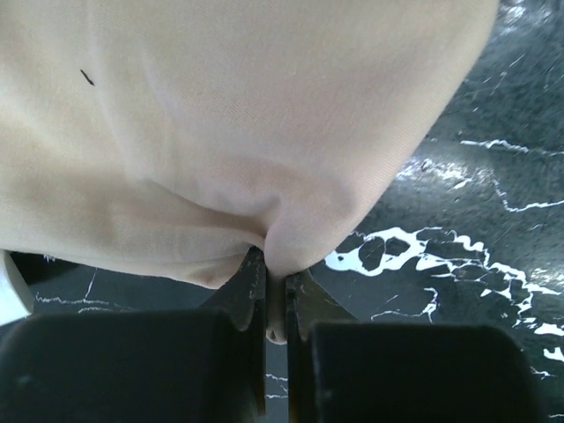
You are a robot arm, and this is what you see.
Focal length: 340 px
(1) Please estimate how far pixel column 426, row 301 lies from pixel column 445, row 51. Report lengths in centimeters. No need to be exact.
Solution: Roughly 11 centimeters in a straight line.
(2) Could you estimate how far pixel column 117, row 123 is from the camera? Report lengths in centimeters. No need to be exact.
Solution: Looks like 12 centimeters.
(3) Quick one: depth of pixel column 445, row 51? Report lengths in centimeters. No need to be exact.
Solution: That's 11 centimeters.
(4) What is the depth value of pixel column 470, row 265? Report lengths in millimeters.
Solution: Somewhere near 150 millimeters.
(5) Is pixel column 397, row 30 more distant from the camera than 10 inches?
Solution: no
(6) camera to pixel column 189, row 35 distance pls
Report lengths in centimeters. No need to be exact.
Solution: About 11 centimeters from the camera.
